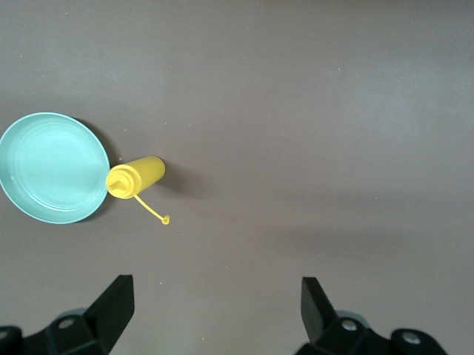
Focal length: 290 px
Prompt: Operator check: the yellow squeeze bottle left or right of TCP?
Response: Left.

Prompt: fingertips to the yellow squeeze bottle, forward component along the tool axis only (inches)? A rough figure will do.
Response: 9 in.

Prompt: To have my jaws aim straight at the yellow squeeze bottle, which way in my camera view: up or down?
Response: Up.

